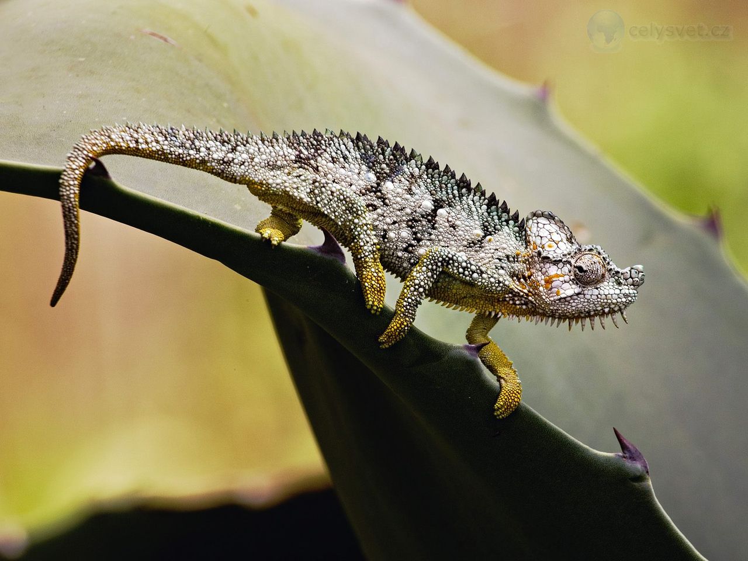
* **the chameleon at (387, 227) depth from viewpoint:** 23 centimeters
